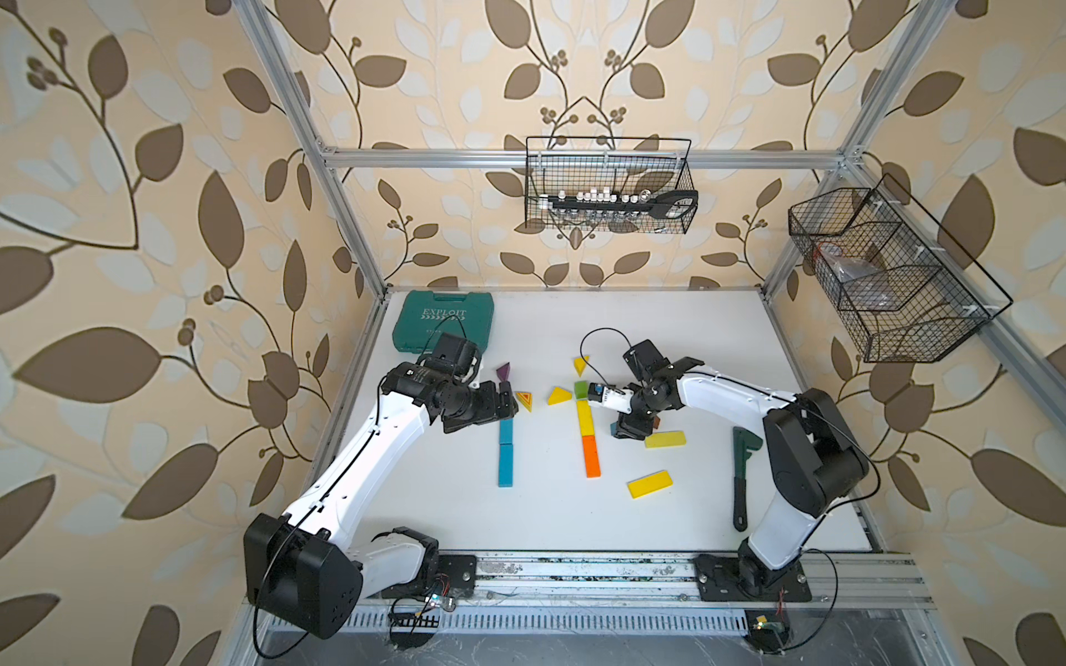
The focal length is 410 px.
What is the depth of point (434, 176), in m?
0.992
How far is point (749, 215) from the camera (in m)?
1.071
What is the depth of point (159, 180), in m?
0.582
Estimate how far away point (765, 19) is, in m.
0.747
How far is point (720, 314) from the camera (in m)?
1.207
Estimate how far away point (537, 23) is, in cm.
75.7
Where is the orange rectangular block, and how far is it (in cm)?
(591, 450), 90.5 cm
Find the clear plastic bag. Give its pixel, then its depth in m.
(844, 268), 0.741 m
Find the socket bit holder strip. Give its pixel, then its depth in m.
(658, 205), 0.842 m
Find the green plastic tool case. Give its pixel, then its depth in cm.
(424, 318), 109.6 cm
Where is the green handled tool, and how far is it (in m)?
(744, 443), 0.904 m
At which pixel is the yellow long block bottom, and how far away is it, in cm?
(642, 487), 86.1 cm
